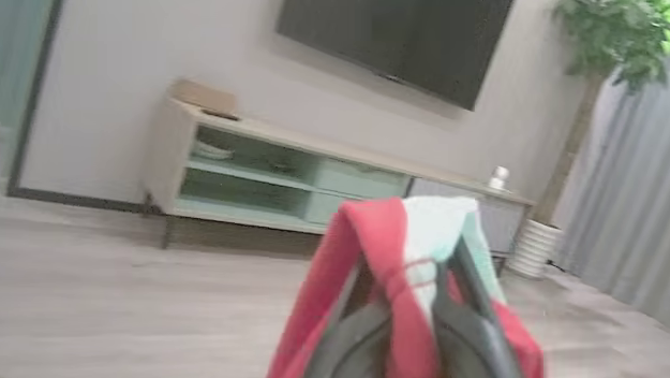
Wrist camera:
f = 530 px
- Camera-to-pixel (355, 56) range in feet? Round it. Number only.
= 8
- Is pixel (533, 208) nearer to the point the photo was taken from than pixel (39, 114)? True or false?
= False
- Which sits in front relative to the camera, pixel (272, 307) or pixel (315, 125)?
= pixel (272, 307)
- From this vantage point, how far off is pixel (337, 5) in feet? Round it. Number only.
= 7
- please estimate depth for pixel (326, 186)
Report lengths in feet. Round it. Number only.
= 7
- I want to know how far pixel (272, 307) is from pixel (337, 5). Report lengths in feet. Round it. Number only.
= 4
